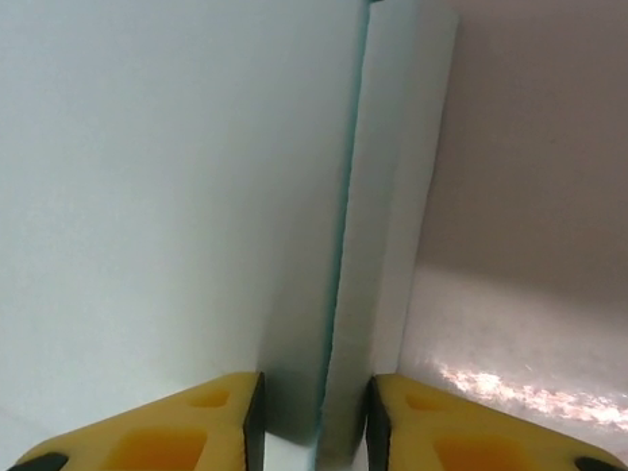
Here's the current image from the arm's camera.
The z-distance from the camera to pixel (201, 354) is 10.0 cm.
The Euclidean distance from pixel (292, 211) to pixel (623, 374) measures 7.5 cm.
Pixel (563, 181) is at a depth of 10.0 cm.
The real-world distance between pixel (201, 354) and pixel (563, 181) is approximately 7.6 cm.
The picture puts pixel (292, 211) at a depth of 8.5 cm.
